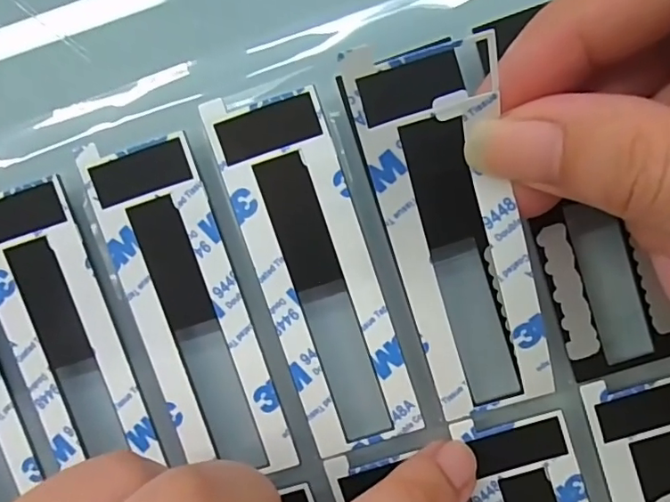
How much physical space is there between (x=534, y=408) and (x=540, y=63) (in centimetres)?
8.1

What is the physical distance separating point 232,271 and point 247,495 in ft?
0.173

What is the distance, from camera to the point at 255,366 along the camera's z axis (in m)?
0.133

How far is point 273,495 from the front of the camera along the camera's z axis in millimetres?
108

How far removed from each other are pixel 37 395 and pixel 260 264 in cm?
6.6

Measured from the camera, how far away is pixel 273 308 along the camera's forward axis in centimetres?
13.0

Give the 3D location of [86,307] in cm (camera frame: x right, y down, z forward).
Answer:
(-6.1, 1.4, 13.2)

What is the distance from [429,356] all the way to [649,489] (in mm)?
64

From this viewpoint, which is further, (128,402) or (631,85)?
(128,402)

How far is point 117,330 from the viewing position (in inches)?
5.25

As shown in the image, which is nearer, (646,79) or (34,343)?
(646,79)

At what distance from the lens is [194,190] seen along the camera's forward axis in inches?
5.03

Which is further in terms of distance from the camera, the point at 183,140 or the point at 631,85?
the point at 183,140

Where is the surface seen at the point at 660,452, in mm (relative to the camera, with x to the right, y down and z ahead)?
(79, 49, 131)

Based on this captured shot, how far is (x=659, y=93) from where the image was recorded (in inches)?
4.18

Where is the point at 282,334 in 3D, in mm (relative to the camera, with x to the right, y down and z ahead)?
(-13, 20, 131)

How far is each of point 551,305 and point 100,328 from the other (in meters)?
0.110

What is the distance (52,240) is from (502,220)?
0.106 m

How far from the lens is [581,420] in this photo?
0.131 metres

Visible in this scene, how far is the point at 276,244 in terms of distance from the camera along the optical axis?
129mm

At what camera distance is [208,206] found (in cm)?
12.9
